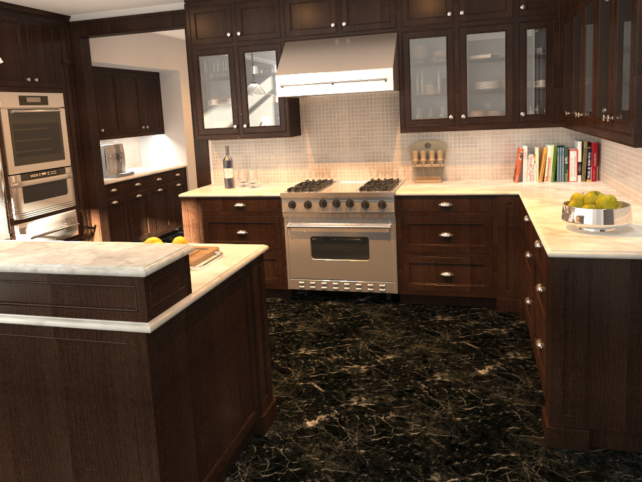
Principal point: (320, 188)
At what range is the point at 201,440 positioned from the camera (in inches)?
84.6

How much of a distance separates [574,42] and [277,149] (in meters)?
2.59

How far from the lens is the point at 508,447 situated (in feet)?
8.24

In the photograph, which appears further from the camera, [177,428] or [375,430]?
[375,430]

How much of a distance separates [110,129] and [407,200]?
393 cm

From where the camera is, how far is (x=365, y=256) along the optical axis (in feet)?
14.3

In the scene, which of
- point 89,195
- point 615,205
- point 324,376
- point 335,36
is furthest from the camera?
point 89,195

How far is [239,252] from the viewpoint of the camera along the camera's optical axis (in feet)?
8.55

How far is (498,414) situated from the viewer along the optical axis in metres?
2.78

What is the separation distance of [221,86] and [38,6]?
1.81 m

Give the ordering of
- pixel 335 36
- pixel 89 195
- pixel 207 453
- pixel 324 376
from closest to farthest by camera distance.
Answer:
pixel 207 453 < pixel 324 376 < pixel 335 36 < pixel 89 195

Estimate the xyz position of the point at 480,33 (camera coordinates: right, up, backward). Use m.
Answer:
(1.21, 1.17, -4.20)

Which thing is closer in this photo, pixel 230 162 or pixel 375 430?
pixel 375 430

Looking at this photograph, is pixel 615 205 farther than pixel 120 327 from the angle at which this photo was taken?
Yes

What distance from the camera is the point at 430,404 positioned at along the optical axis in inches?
114

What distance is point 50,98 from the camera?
17.0ft

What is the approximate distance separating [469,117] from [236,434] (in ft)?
9.54

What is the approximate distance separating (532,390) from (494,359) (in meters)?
0.39

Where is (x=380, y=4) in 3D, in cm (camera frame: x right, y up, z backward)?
(47, 145, -436)

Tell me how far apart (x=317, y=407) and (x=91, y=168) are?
12.5ft

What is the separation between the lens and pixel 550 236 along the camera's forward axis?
2620mm

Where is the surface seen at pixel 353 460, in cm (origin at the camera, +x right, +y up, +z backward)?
(15, -121, -247)

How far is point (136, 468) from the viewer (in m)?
1.88
